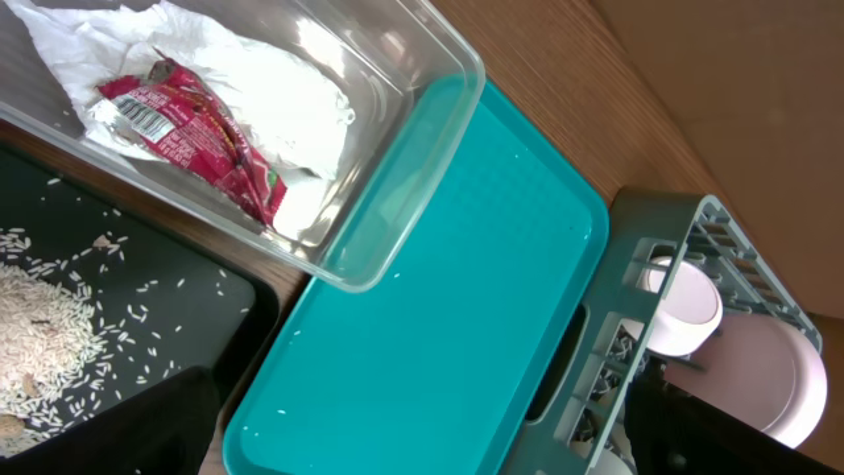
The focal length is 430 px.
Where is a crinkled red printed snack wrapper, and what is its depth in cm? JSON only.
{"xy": [177, 114], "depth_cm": 25.1}
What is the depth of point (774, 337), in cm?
48.6
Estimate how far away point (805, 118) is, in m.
0.484
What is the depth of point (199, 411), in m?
0.088
